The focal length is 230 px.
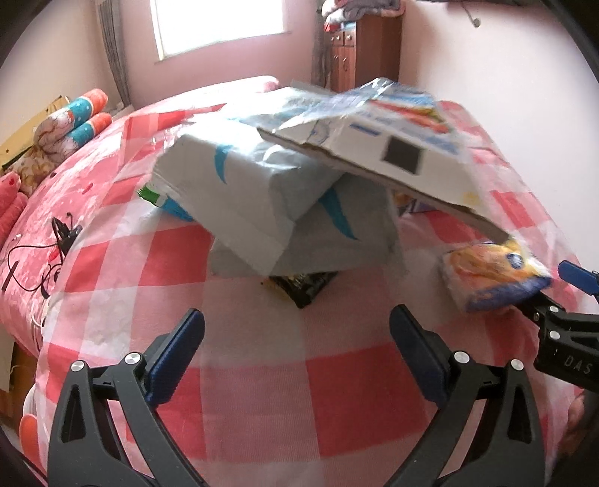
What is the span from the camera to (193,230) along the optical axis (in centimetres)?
16.9

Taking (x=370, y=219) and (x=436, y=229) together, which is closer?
(x=370, y=219)

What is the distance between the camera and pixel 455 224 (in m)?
0.158

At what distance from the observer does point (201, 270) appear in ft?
0.475

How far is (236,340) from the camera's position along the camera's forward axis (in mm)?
115

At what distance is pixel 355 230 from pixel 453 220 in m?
0.128

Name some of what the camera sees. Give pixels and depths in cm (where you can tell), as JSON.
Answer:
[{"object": "grey bag", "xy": [254, 195], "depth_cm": 7.9}, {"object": "dark wrapper", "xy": [303, 288], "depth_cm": 12.5}, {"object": "window", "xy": [221, 26]}, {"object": "bed", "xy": [261, 374], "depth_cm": 10.3}, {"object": "wooden cabinet", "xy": [359, 49]}, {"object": "white carton", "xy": [378, 157], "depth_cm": 6.4}]

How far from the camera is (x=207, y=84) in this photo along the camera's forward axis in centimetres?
190.7

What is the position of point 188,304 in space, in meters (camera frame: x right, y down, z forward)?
(-0.068, 0.037, 0.130)

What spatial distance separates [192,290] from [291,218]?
0.305 feet

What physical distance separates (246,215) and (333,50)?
2182 mm

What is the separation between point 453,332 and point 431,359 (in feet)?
0.206

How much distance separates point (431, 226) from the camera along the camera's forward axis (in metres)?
0.159

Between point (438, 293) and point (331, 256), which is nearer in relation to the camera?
point (331, 256)

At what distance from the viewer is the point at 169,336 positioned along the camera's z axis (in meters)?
0.080

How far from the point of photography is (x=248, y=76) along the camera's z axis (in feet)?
6.247

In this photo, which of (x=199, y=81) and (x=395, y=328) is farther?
(x=199, y=81)

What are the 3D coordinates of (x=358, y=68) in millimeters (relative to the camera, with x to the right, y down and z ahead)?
(390, -1097, 1084)
